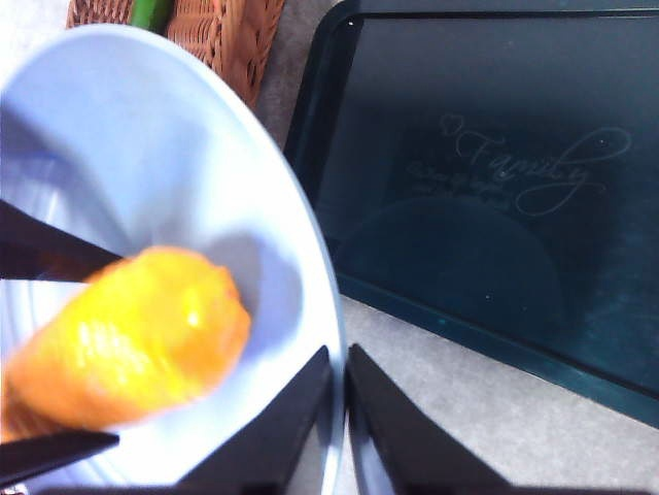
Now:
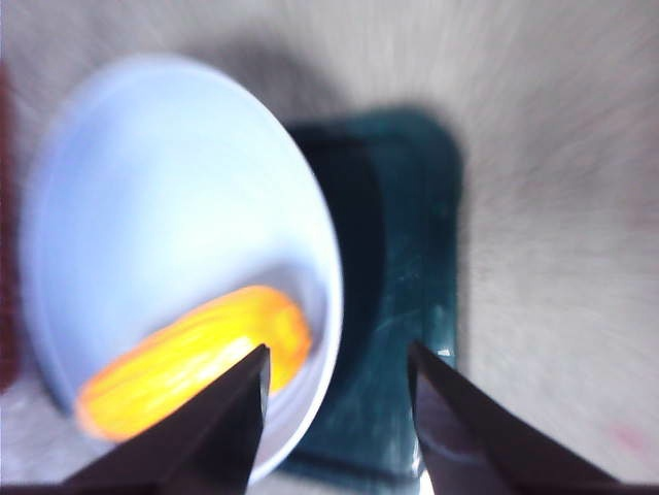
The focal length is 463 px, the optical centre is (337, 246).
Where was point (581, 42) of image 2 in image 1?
out of view
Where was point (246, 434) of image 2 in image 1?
on the gripper
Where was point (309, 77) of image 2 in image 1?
out of view
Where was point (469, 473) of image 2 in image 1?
on the gripper
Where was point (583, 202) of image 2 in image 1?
out of view
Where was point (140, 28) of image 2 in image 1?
out of view
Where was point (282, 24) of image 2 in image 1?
out of view
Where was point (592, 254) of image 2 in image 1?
out of view
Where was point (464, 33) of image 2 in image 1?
out of view
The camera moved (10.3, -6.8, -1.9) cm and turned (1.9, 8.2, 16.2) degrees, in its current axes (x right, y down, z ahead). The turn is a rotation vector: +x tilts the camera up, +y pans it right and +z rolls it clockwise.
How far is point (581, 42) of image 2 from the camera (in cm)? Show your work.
In image 1: out of view, so can't triangulate
Depth ≈ 16.1 cm
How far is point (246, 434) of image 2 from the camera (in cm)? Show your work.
In image 1: it moves with the camera, so can't triangulate
Depth ≈ 9.9 cm
